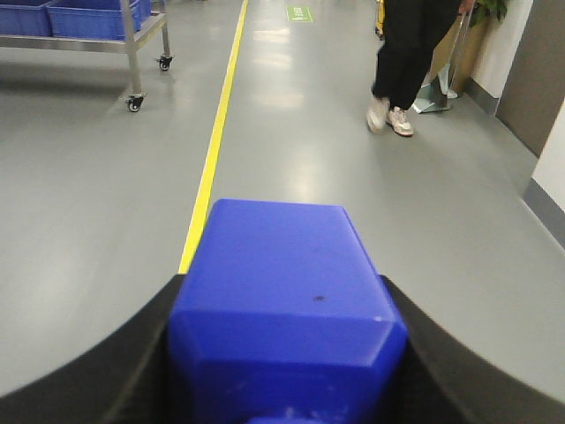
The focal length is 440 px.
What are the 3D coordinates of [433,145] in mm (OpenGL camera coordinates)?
(832, 283, -2400)

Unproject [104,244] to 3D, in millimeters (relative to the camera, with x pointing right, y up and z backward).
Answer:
(-648, -174, -1611)

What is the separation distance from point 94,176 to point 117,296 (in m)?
0.765

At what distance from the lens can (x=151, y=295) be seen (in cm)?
142.1

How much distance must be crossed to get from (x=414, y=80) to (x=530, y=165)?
739mm

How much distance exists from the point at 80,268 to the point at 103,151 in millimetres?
833

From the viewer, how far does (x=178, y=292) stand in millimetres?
97

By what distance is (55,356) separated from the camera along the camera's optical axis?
48.25 inches

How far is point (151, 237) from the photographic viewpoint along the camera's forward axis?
1658 mm

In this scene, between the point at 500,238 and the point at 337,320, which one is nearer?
the point at 337,320

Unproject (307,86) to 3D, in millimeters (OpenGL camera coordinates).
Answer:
(180, 770, -3039)

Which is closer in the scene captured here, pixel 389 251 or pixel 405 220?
pixel 389 251

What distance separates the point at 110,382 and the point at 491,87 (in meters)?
3.099

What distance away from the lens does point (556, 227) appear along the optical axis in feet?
5.803

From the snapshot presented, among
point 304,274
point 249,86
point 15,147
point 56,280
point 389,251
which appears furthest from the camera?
point 249,86

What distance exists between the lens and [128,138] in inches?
90.15

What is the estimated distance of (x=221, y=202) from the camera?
0.498 ft

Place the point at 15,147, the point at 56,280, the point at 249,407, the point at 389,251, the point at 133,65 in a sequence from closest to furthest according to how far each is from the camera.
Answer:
the point at 249,407
the point at 56,280
the point at 389,251
the point at 15,147
the point at 133,65

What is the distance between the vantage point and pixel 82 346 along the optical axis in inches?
49.46

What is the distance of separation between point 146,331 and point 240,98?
280.8 cm

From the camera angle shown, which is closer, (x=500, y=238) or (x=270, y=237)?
(x=270, y=237)

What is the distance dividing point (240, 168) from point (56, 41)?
4.058 ft

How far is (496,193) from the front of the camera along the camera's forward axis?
2.035m
